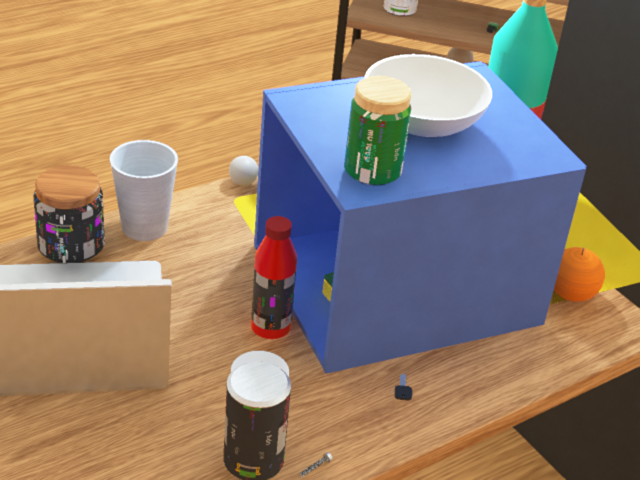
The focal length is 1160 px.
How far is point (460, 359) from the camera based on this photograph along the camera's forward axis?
4.656ft

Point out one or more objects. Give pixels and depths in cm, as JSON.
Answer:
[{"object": "cup", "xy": [144, 192], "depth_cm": 149.1}, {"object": "key", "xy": [403, 389], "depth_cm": 136.5}]

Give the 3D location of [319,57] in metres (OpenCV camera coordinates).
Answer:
(-0.002, -0.564, 3.580)

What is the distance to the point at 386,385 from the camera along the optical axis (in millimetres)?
1373

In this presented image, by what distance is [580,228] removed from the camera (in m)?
1.658

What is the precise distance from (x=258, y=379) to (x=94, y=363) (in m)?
0.203

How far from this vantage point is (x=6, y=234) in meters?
2.762

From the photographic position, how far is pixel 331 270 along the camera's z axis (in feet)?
4.988

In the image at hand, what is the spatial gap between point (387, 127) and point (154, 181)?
38.7 centimetres

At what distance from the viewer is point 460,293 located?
138.5 centimetres

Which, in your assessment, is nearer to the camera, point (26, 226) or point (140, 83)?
point (26, 226)

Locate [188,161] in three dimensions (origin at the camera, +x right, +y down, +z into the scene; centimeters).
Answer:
(-34.9, -20.8, 307.0)

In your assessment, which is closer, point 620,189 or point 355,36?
point 620,189

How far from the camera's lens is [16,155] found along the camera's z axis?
9.928 feet

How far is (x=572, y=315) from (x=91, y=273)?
24.46 inches

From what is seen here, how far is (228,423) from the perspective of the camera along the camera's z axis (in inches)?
47.38

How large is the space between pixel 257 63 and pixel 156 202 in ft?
6.781

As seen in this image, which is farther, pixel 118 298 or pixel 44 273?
pixel 44 273
